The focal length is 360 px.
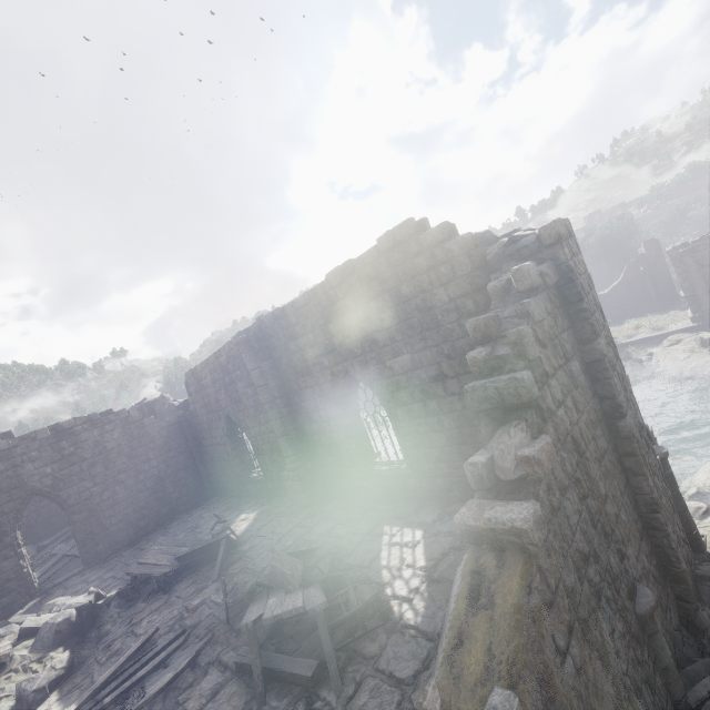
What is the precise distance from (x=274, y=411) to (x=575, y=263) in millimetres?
10195

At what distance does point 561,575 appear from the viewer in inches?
147

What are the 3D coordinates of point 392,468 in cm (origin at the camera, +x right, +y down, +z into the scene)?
(109, 334, 1042)

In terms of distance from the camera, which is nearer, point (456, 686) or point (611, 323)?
point (456, 686)

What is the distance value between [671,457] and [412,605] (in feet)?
55.4

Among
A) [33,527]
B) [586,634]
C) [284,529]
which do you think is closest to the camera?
[586,634]

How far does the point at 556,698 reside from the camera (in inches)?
119

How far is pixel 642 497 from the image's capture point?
6.29m

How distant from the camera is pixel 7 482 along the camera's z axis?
48.5 feet

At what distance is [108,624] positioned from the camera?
9.98 meters

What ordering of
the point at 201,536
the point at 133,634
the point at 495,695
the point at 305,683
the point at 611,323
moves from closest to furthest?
1. the point at 495,695
2. the point at 305,683
3. the point at 133,634
4. the point at 201,536
5. the point at 611,323

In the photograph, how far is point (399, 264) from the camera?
849cm

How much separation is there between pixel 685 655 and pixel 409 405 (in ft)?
20.9

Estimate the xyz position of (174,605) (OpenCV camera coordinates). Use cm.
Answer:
(-491, 681, 966)

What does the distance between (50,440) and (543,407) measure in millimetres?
20097

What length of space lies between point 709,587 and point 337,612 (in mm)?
6896

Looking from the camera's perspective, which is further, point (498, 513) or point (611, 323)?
point (611, 323)

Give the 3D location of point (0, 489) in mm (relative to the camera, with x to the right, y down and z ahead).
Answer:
(-14563, 5538, 14586)

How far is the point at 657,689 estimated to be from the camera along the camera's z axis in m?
4.67

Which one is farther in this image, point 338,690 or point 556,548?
point 338,690

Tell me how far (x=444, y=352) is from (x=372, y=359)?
86.4 inches

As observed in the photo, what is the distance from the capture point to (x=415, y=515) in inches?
370

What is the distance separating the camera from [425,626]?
5.84 m
